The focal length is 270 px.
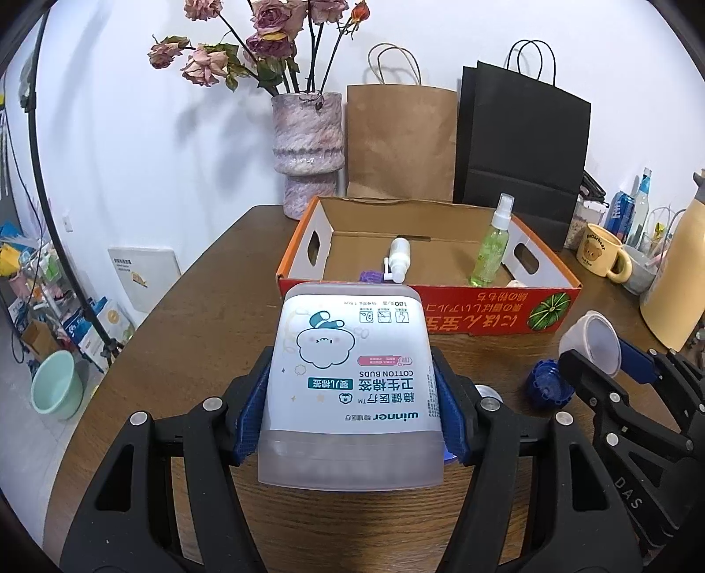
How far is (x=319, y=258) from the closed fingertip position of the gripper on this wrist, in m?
0.224

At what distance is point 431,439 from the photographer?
72 mm

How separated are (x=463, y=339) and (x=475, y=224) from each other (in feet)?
0.782

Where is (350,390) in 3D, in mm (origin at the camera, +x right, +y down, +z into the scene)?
(0, 36, 82)

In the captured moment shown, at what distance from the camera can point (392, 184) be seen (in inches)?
18.61

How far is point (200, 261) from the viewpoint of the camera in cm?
38.1

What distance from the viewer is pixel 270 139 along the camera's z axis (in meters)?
0.509

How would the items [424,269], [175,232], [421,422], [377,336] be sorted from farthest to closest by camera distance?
1. [175,232]
2. [424,269]
3. [377,336]
4. [421,422]

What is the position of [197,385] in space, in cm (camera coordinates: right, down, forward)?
(-14.2, 9.8, 20.9)

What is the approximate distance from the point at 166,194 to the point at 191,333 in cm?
56.6

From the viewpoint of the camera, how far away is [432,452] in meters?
0.069

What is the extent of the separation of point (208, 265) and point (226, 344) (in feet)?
0.568

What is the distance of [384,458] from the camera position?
0.222ft

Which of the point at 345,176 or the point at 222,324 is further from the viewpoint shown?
the point at 345,176

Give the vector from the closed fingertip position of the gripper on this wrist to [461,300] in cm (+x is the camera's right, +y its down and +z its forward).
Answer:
(10.1, -1.6, 10.0)

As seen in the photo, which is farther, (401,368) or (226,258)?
(226,258)

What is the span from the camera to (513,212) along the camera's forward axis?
419mm

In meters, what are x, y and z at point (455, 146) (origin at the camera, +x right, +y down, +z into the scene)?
(0.189, -0.239, 0.423)

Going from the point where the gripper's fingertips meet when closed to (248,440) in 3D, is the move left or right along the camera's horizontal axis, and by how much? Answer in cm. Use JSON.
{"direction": "left", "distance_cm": 3.0}

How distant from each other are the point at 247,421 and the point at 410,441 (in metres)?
0.049

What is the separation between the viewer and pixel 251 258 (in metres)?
0.388

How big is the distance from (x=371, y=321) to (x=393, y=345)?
0.013m

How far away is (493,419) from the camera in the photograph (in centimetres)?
6.3

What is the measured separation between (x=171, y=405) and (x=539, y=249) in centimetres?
46.3

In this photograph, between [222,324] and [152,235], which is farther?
[152,235]

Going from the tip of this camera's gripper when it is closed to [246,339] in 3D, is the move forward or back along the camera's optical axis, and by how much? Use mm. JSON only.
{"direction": "forward", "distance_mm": 129}

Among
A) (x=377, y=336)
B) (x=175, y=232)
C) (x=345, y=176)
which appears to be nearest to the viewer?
(x=377, y=336)
